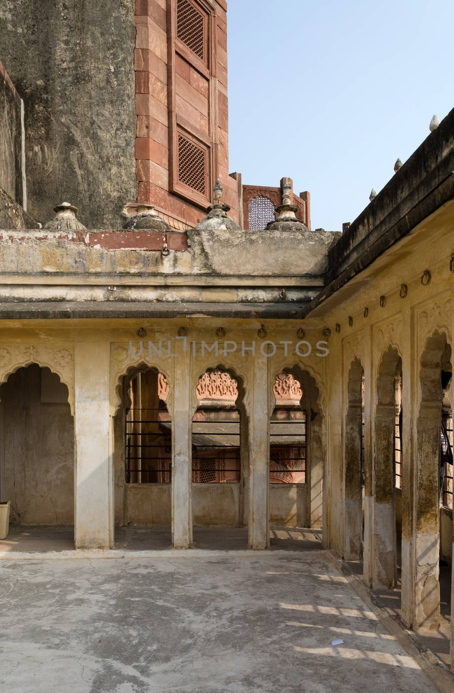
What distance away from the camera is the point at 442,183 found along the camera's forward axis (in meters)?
3.49

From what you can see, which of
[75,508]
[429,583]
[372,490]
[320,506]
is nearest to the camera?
[429,583]

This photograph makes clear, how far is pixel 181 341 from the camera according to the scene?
322 inches

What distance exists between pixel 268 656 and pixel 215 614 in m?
1.03

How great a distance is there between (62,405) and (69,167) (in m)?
4.07

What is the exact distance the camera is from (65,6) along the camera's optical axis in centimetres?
1123

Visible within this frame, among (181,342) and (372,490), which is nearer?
(372,490)

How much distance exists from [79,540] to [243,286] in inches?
148

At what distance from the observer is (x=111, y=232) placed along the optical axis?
829cm

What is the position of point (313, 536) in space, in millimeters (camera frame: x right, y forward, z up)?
(1212, 9117, -2650)

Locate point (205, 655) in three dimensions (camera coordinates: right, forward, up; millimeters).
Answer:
(-158, 4887, -2309)

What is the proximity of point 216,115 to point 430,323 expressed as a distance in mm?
9173

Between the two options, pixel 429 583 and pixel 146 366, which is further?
pixel 146 366

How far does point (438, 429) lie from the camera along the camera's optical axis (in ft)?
17.1

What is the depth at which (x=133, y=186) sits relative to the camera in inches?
434

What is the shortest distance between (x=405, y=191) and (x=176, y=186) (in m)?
6.71

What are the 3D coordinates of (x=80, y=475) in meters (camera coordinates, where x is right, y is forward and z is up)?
(-1.80, 8.05, -1.59)

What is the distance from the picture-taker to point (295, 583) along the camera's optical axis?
6703mm

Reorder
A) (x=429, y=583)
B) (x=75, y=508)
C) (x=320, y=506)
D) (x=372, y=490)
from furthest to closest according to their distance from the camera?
(x=320, y=506) > (x=75, y=508) > (x=372, y=490) > (x=429, y=583)

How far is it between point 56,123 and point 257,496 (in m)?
7.19

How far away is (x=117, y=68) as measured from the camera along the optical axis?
1115cm

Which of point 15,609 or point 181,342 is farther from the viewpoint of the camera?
point 181,342

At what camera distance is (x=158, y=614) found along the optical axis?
5.79 m
